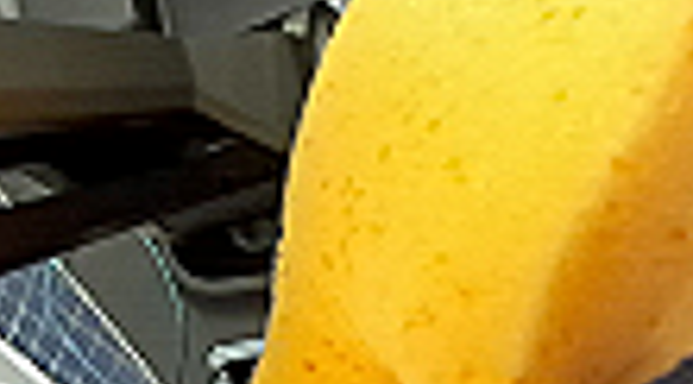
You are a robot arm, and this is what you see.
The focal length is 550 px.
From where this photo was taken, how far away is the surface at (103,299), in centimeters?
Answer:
50.8
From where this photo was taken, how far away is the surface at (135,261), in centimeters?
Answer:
49.0
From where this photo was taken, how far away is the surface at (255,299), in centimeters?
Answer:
45.6
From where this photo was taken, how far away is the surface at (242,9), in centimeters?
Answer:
45.7
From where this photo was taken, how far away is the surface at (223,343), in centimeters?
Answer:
47.1
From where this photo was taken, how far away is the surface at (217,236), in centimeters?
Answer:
46.8
